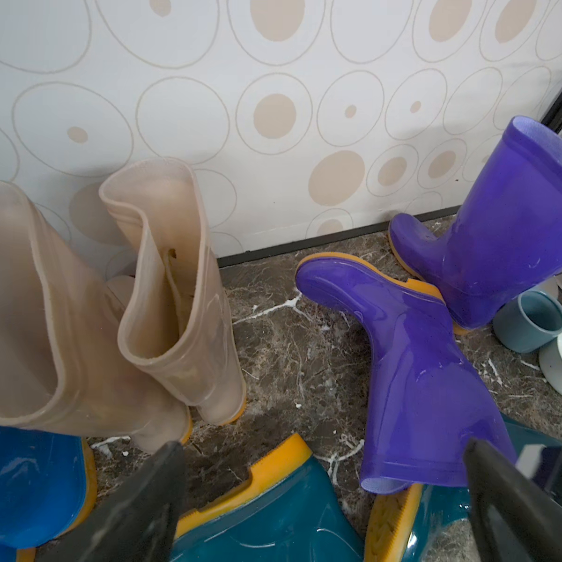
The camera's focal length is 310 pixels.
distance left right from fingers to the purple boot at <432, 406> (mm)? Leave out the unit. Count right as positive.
+115
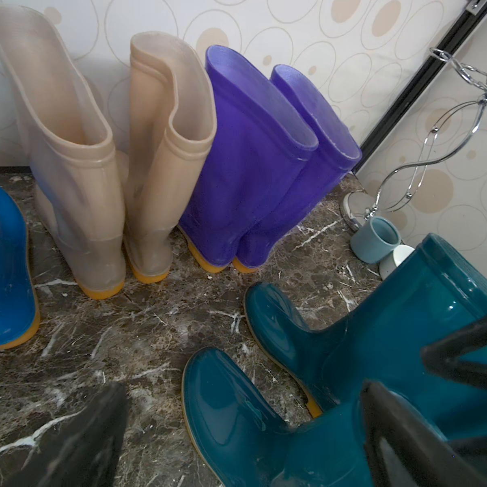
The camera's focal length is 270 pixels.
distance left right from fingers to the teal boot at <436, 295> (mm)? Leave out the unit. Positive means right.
+177
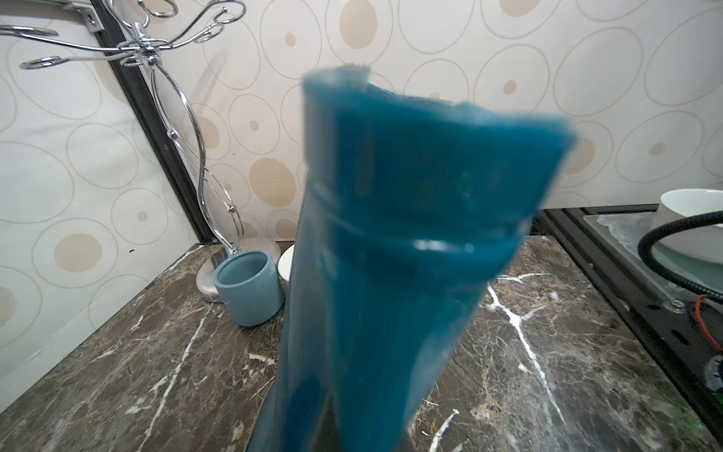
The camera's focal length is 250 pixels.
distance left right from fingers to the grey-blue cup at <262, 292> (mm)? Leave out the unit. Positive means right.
-125
